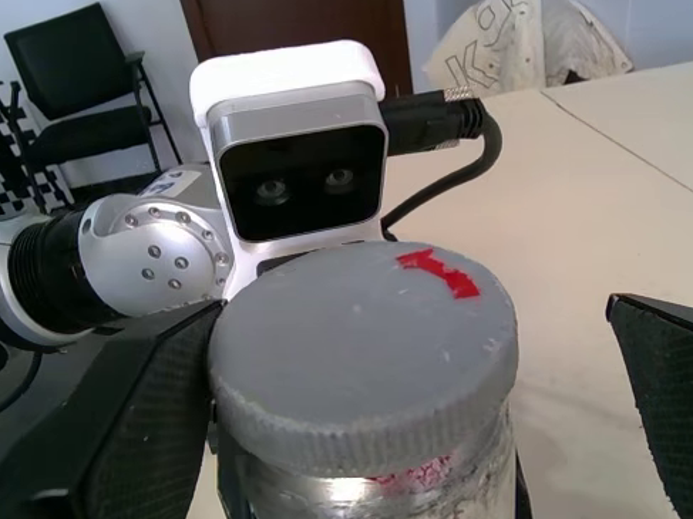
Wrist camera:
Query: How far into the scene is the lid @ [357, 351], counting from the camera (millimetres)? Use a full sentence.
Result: The lid @ [357, 351] sits 82 millimetres from the camera.
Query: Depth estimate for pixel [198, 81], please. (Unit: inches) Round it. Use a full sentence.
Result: In camera coordinates, pixel [198, 81] has a depth of 5 inches.
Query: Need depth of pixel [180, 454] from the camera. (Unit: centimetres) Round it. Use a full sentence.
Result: The z-distance from the camera to pixel [180, 454] is 8 centimetres.
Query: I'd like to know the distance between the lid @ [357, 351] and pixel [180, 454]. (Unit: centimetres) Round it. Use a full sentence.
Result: The Euclidean distance from the lid @ [357, 351] to pixel [180, 454] measures 3 centimetres.
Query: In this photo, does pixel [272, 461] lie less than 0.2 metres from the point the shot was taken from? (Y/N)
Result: Y.
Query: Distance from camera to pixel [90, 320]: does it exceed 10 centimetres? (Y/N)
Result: Y.
